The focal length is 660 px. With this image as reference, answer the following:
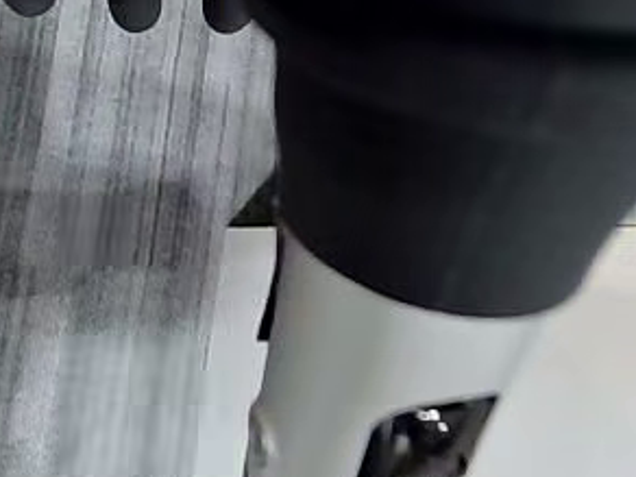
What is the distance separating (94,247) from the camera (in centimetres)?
59.1

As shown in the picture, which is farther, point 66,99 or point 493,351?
point 66,99

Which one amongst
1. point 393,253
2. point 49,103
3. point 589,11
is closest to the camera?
point 589,11

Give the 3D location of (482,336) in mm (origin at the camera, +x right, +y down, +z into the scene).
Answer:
(23, 14, 103)

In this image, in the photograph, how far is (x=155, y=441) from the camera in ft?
2.065

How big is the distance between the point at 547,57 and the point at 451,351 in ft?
0.177

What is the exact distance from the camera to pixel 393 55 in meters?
0.064

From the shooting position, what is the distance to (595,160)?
0.229ft

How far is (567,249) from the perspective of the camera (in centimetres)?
8.3

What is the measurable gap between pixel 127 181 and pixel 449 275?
1.838ft

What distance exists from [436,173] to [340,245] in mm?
21

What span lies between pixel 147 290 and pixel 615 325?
414 millimetres

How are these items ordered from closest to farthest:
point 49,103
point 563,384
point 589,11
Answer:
point 589,11, point 563,384, point 49,103

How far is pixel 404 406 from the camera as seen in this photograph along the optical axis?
11.5 cm

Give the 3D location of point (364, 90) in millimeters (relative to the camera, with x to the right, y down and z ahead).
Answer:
(5, -15, 68)

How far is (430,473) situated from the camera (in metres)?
0.132

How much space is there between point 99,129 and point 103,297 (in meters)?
0.159

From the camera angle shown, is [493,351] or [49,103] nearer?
[493,351]

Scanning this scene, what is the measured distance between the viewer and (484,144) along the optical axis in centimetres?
6.9

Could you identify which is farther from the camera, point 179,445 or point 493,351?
point 179,445

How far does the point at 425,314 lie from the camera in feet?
0.319

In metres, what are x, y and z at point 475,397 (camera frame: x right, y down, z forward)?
(0.025, 0.026, 0.117)

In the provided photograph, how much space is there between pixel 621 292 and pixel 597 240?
27.9cm
